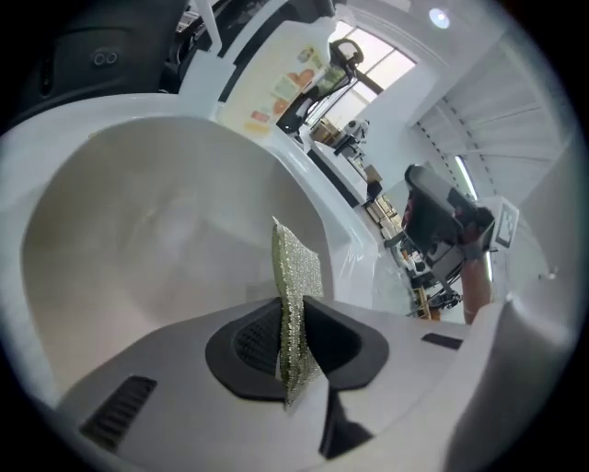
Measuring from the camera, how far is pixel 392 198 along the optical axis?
11.633ft

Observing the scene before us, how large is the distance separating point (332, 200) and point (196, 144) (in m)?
0.281

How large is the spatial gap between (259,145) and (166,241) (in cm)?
18.0

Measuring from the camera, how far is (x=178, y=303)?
0.122m

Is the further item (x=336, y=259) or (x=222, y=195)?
(x=336, y=259)

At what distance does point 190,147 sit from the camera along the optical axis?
13.9 centimetres

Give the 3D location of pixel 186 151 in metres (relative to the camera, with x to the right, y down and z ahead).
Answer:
(-0.136, -0.102, 0.139)

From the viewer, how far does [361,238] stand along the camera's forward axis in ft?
1.025

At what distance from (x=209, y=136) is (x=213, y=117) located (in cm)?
6.2

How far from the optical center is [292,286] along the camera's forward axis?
0.105 meters

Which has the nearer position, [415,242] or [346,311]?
[346,311]

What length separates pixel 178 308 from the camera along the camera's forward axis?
120mm

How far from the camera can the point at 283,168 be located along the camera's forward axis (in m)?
0.198

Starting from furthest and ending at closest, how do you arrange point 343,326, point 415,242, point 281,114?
point 281,114
point 415,242
point 343,326

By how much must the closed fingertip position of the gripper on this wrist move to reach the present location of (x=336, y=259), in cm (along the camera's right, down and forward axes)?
(7.5, 0.0, 14.1)

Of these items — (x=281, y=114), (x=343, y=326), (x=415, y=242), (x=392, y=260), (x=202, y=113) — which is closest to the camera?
(x=343, y=326)

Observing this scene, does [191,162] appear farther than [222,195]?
No

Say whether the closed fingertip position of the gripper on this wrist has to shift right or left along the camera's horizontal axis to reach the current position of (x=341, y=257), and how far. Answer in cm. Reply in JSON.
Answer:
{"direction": "right", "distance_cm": 8.9}

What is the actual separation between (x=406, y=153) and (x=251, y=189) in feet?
15.341

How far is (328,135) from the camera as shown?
3.150 meters

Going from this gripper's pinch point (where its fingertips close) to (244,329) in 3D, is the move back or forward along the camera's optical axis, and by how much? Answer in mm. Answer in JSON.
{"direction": "back", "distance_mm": 47}

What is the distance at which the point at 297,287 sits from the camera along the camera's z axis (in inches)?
4.24

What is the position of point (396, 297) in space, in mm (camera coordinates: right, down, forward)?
(2151, 1367, 2312)

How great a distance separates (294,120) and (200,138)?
3.444 ft

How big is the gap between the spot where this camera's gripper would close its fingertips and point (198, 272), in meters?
0.131

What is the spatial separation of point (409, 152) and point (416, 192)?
4601 mm

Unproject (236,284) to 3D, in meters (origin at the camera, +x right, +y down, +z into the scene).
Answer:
(-0.074, 0.072, 0.174)
